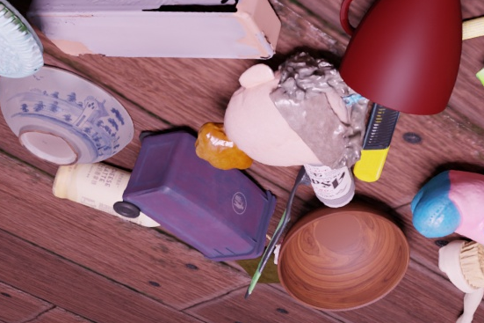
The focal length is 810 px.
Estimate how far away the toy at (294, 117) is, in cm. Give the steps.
Edges: (199, 152), (361, 151)
Physical size across the view ≈ 14.5 cm
Apparent size = √((361 - 199)² + (152 - 151)²) = 162 px
Depth = focal length · physical size / apparent size = 810 · 14.5 / 162 = 72.5 cm
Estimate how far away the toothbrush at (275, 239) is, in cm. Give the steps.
Edges: (305, 168), (247, 297)
Physical size across the view ≈ 15.4 cm
Apparent size = √((305 - 247)² + (297 - 168)²) = 141 px
Depth = focal length · physical size / apparent size = 810 · 15.4 / 141 = 88.5 cm
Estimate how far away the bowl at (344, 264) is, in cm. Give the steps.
Edges: (278, 257), (410, 257)
Physical size across the view ≈ 14.9 cm
Apparent size = 410 - 278 = 132 px
Depth = focal length · physical size / apparent size = 810 · 14.9 / 132 = 91.4 cm
